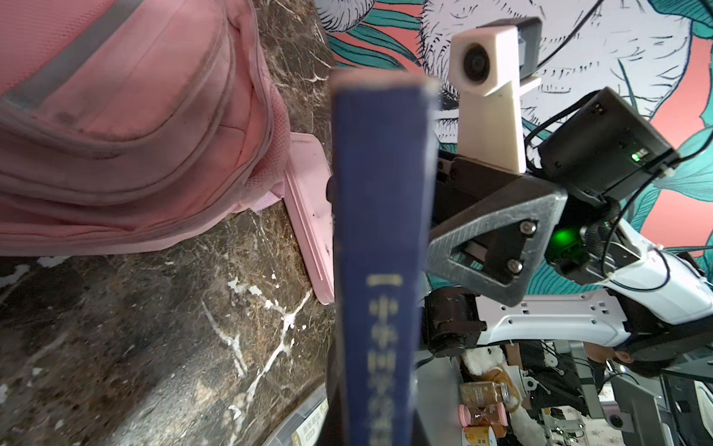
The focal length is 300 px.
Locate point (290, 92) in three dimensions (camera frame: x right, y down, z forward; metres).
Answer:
(-0.097, -0.182, 0.444)

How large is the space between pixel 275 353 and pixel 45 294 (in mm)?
176

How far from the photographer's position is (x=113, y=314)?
0.645 ft

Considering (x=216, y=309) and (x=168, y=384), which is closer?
(x=168, y=384)

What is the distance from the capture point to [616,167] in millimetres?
192

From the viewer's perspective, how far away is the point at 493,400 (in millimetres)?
725

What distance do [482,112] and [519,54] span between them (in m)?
0.03

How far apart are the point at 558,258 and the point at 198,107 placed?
1.044 ft

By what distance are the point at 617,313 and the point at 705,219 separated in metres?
0.40

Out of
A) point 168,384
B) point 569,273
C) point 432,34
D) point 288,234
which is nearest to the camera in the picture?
point 168,384

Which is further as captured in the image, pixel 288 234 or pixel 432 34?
pixel 432 34

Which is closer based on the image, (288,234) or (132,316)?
(132,316)

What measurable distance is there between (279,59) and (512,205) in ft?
1.35

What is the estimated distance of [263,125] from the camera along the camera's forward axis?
0.28m

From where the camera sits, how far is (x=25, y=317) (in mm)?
165

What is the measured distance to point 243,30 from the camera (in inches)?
11.68

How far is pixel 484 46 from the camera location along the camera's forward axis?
0.520 feet

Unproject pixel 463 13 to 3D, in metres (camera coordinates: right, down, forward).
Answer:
(0.223, -0.406, 0.593)

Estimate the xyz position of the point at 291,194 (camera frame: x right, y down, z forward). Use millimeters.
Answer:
(-76, -32, 354)

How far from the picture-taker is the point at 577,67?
0.55 metres

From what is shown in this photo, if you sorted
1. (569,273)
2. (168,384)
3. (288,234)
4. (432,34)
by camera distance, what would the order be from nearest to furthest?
(168,384) < (569,273) < (288,234) < (432,34)

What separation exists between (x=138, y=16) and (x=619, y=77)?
73.6 centimetres

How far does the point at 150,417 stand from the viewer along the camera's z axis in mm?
201
